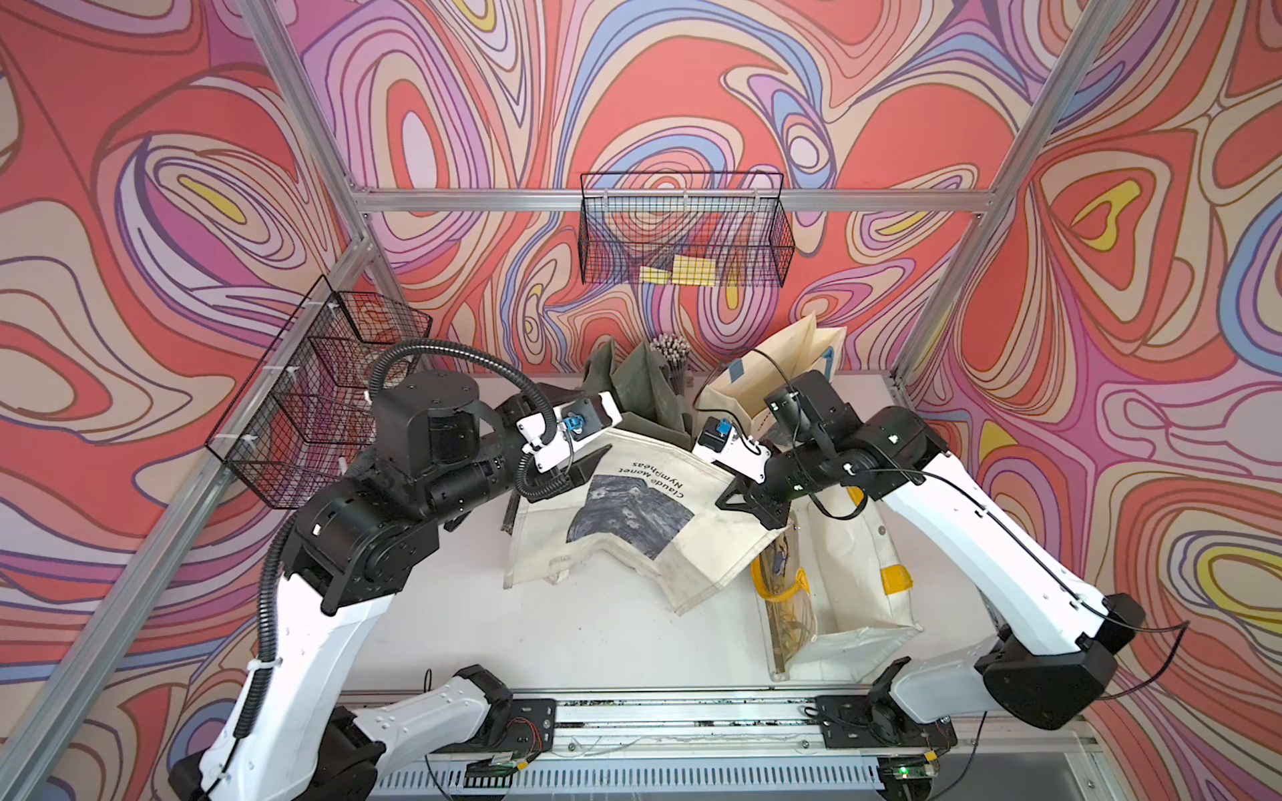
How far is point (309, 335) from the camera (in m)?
0.76
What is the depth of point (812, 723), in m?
0.76
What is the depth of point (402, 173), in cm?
88.8
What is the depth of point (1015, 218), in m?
0.89
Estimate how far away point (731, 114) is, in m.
0.84
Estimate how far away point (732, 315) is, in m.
1.15
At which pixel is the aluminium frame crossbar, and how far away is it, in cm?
(588, 202), 89.7 cm
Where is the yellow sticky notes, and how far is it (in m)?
(689, 270), 0.937 m
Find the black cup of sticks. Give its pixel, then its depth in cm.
(672, 350), 101.9 cm
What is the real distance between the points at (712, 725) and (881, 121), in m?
1.04
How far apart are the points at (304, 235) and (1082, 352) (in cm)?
124.4
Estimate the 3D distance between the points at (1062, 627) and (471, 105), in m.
1.02
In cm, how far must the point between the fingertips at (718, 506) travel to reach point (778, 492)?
11.7
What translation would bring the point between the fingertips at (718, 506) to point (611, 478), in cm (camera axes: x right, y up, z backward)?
-14.7, 3.8, -0.1
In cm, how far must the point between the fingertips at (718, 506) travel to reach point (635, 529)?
16.5
